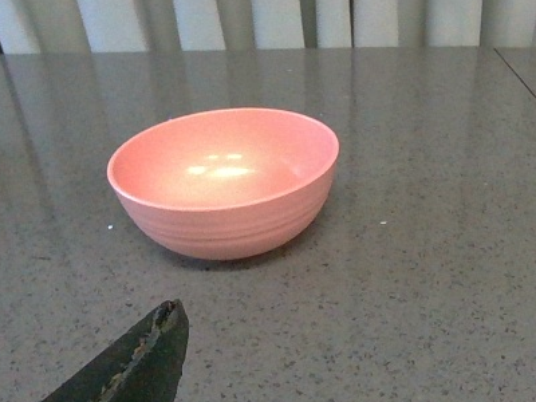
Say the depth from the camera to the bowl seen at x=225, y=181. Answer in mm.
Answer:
395
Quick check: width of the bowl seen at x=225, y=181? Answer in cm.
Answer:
11.9
